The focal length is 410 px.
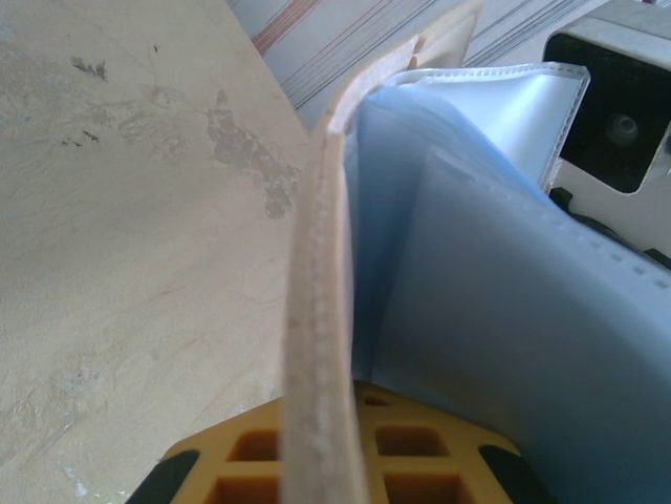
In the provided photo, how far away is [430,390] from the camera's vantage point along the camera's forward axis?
82mm

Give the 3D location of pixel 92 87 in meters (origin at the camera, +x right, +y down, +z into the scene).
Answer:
(-0.206, -0.139, 0.349)

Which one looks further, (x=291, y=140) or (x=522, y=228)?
(x=291, y=140)

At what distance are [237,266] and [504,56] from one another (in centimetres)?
48.5

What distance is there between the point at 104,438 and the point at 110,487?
28mm

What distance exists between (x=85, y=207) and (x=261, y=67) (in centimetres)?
40.0

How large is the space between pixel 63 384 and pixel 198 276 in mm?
136

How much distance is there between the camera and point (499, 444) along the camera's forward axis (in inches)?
2.50

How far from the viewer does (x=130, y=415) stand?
0.27m

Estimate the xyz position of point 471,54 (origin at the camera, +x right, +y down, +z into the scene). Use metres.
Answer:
(0.204, -0.285, 0.593)

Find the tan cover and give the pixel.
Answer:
(320, 315)

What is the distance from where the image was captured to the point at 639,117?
0.12 meters

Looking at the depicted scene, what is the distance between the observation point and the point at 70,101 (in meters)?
0.33

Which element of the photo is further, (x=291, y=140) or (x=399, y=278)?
(x=291, y=140)

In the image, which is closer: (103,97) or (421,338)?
(421,338)

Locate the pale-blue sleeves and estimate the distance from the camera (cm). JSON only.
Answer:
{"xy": [503, 315], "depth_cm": 6.4}

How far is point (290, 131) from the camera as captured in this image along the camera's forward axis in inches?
23.69

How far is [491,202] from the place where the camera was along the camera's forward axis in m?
0.06

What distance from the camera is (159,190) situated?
36.2 centimetres
